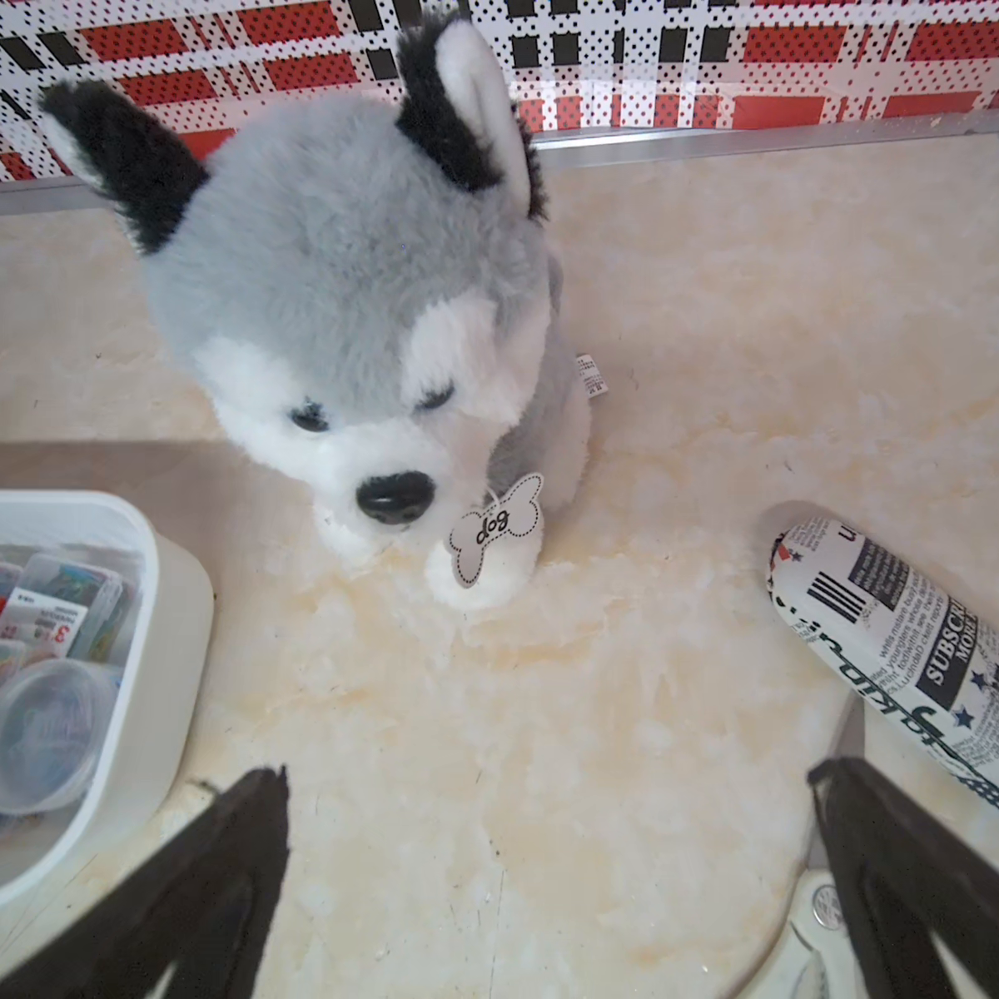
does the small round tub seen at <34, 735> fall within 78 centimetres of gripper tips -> yes
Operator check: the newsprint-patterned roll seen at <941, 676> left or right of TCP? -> right
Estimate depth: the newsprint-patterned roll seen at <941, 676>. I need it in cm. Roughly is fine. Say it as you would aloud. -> twenty-five centimetres
